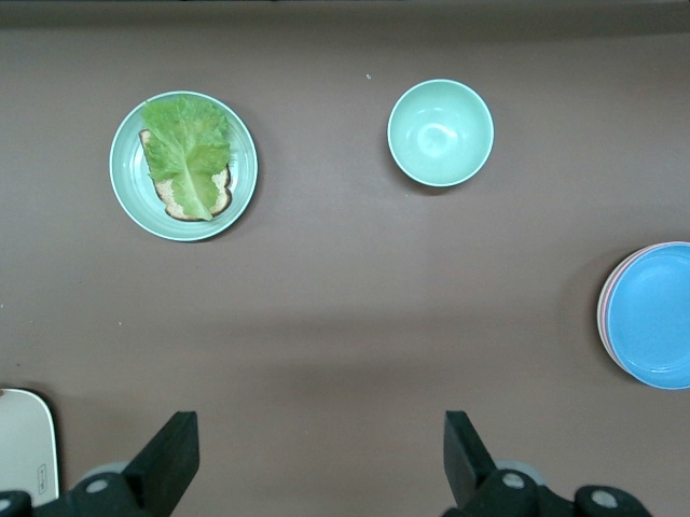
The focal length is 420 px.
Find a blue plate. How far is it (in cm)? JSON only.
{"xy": [648, 320], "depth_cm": 57.9}
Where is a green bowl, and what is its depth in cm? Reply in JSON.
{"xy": [439, 123], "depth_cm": 56.5}
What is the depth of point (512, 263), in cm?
58.8
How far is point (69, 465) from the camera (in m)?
0.605
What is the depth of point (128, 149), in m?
0.568
